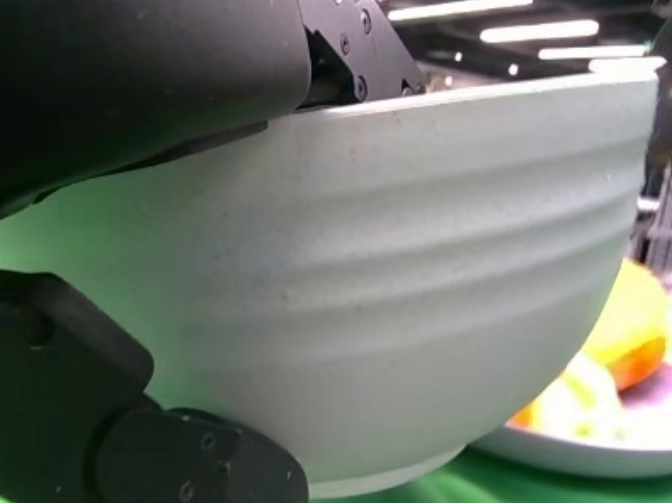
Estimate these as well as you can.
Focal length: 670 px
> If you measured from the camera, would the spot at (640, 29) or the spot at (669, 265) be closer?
spot at (669, 265)
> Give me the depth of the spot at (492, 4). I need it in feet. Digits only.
17.5
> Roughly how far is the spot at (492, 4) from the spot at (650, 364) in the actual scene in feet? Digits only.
17.8
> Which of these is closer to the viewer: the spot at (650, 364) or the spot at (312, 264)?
spot at (312, 264)
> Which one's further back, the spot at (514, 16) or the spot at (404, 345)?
spot at (514, 16)
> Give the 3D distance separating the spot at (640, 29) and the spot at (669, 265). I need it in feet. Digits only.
12.2
